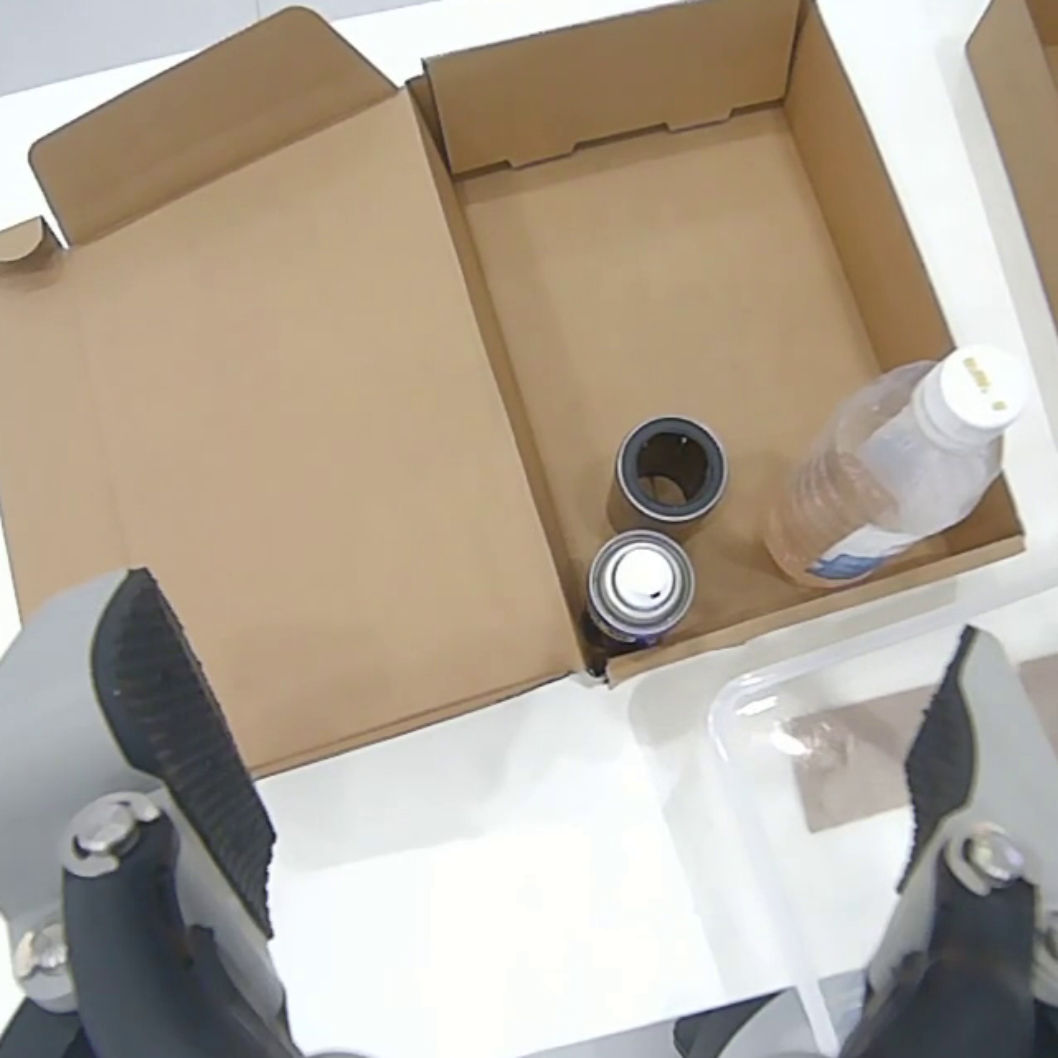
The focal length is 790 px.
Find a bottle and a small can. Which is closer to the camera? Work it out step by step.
Bottle: at (908, 454), depth ≈ 27.7 cm
Small can: at (637, 581), depth ≈ 32.0 cm
Compare the depths: 27.7 < 32.0
Closer to the camera: bottle
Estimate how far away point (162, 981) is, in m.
0.07
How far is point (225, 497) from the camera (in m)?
0.39
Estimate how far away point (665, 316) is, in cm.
44.4
